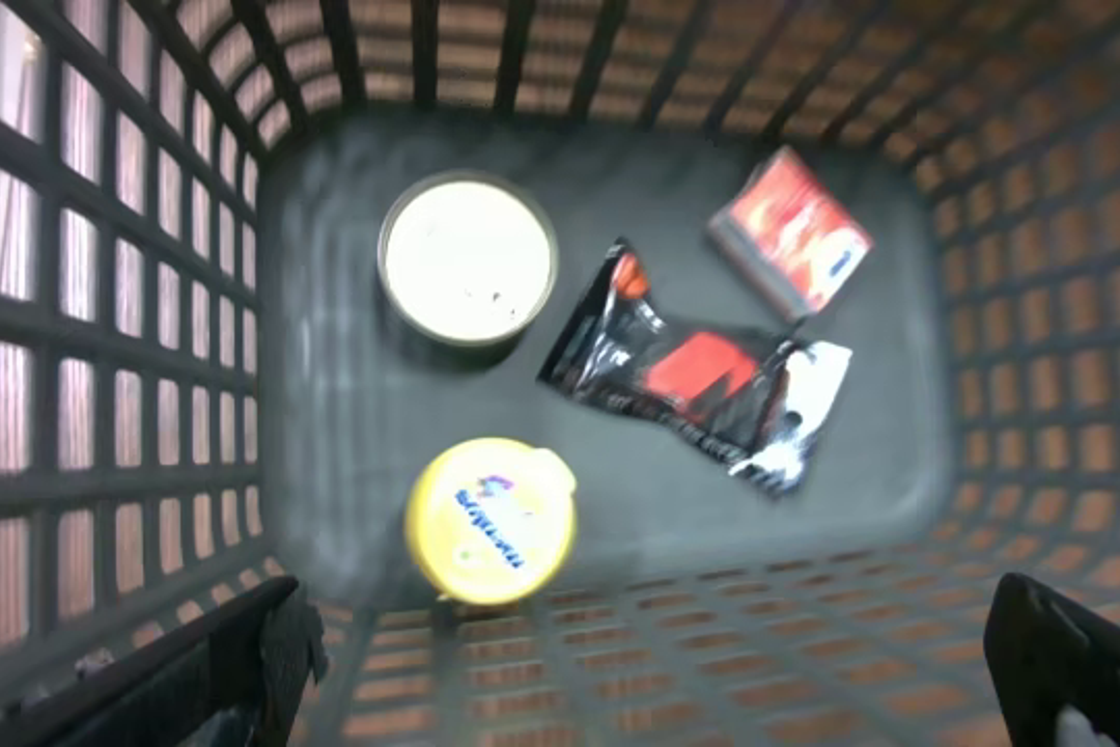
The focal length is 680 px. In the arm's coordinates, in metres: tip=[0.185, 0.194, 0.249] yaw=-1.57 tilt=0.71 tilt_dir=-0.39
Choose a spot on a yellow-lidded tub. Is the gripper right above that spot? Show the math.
Yellow-lidded tub: at (492, 521)
Going straight down, the gripper lands at: (519, 550)
Error right in the image ≈ -0.009 m
Error up in the image ≈ 0.009 m
Image right, in the arm's axes = (cos(yaw), sin(yaw)) = (cos(-1.57), sin(-1.57)) = (0.001, -1.000)
Image up, in the arm's axes = (-sin(yaw), cos(yaw)) = (1.000, 0.001)
Move = error right * image right + error up * image up = -0.009 * (0.001, -1.000) + 0.009 * (1.000, 0.001) = (0.009, 0.009) m
New position = tip + move = (0.185, 0.194) + (0.009, 0.009) = (0.194, 0.203) m
Distance to move = sqrt(0.009^2 + 0.009^2) = 0.013 m
Lined up (within 0.02 m)? 0.013 < 0.02, so yes
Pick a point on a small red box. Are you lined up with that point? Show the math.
Small red box: at (791, 239)
Going straight down, the gripper lands at: (519, 550)
Error right in the image ≈ 0.141 m
Error up in the image ≈ 0.152 m
Image right, in the arm's axes = (cos(yaw), sin(yaw)) = (cos(-1.57), sin(-1.57)) = (0.001, -1.000)
Image up, in the arm's axes = (-sin(yaw), cos(yaw)) = (1.000, 0.001)
Move = error right * image right + error up * image up = 0.141 * (0.001, -1.000) + 0.152 * (1.000, 0.001) = (0.152, -0.141) m
New position = tip + move = (0.185, 0.194) + (0.152, -0.141) = (0.337, 0.053) m
Distance to move = sqrt(0.152^2 + (-0.141)^2) = 0.207 m
Lined up (within 0.02 m)? 0.207 >= 0.02, so no
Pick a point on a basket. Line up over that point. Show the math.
Basket: at (1058, 144)
Going straight down, the gripper lands at: (519, 550)
Error right in the image ≈ 0.235 m
Error up in the image ≈ 0.180 m
Image right, in the arm's axes = (cos(yaw), sin(yaw)) = (cos(-1.57), sin(-1.57)) = (0.001, -1.000)
Image up, in the arm's axes = (-sin(yaw), cos(yaw)) = (1.000, 0.001)
Move = error right * image right + error up * image up = 0.235 * (0.001, -1.000) + 0.180 * (1.000, 0.001) = (0.180, -0.235) m
New position = tip + move = (0.185, 0.194) + (0.180, -0.235) = (0.365, -0.041) m
Distance to move = sqrt(0.180^2 + (-0.235)^2) = 0.296 m
Lined up before moving (within 0.02 m)? 0.296 >= 0.02, so no
